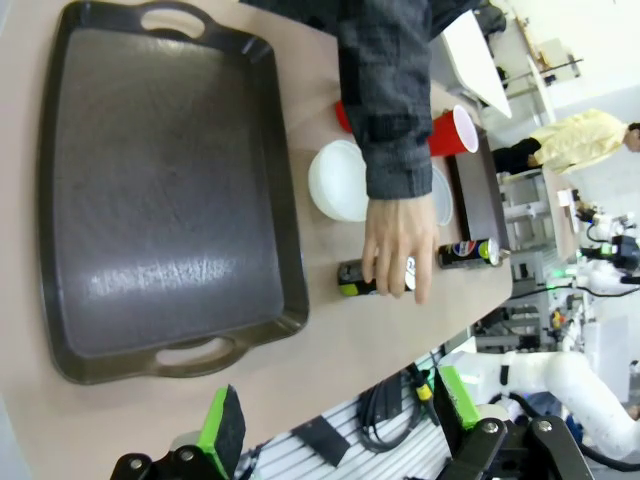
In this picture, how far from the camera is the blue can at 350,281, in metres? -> Roughly 0.480 metres from the viewpoint.
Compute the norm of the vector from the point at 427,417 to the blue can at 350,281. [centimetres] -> The distance is about 57.8 centimetres.
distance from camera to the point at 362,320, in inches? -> About 20.7 inches.
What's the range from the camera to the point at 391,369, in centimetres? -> The depth is 55.0 centimetres.
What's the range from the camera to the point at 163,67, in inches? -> Estimated at 14.0 inches.
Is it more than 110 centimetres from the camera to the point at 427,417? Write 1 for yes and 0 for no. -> 0
